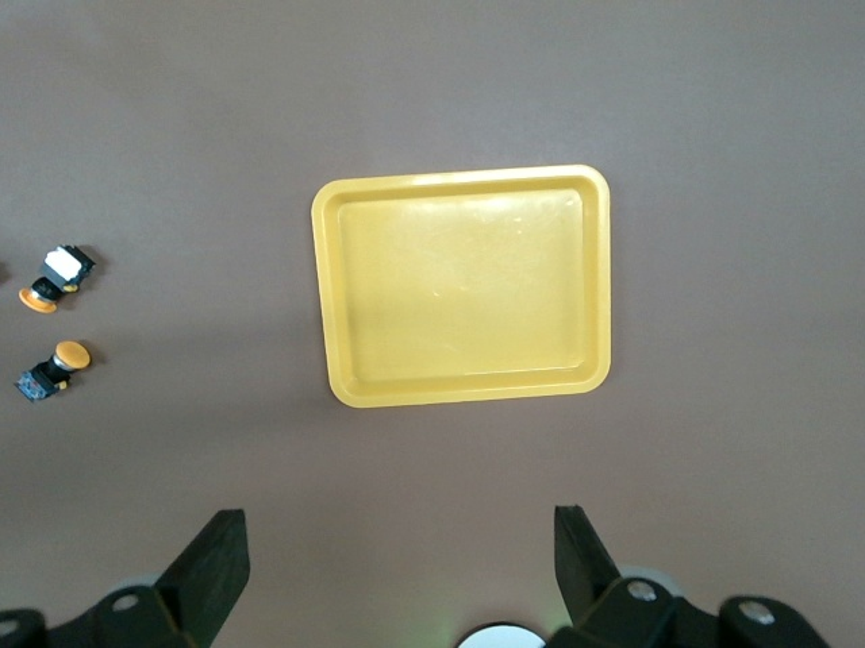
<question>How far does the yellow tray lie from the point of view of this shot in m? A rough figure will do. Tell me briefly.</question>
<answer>Depth: 0.63 m.</answer>
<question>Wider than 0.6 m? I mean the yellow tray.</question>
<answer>no</answer>
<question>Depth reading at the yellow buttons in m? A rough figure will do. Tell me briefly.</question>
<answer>Approximately 0.59 m.</answer>
